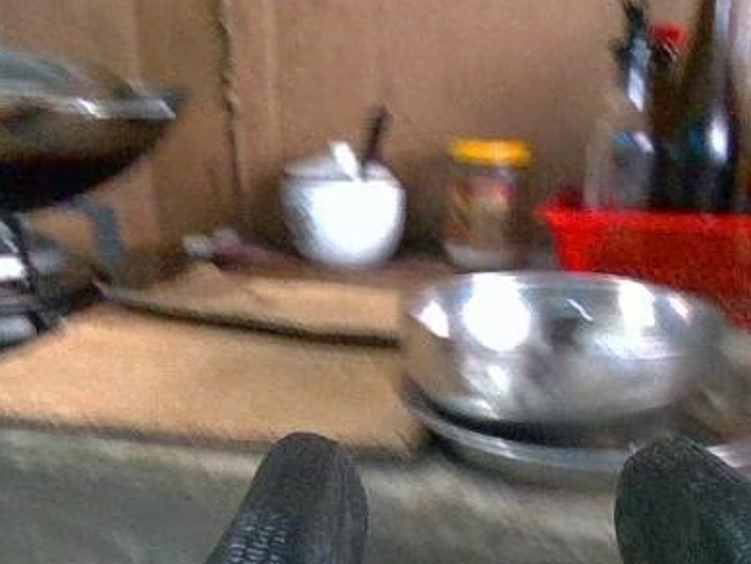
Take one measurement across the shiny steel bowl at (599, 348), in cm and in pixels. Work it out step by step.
True span ≈ 13.4 cm
Opposite edges: (404, 348), (719, 348)
Span in pixels = 719 - 404 = 315 px
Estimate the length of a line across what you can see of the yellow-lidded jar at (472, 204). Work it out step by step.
True span ≈ 7.0 cm
Opposite edges: (446, 203), (521, 206)
Span in pixels = √((521 - 446)² + (206 - 203)²) = 75 px
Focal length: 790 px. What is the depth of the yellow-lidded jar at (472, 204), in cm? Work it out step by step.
Distance from the camera = focal length · true span / span in pixels = 790 · 7.0 / 75 = 73.7 cm
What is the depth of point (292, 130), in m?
0.828
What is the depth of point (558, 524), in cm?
30.3
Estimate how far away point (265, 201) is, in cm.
86.4
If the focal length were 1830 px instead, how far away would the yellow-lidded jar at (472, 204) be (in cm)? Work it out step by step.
Distance from the camera = focal length · true span / span in pixels = 1830 · 7.0 / 75 = 170.8 cm
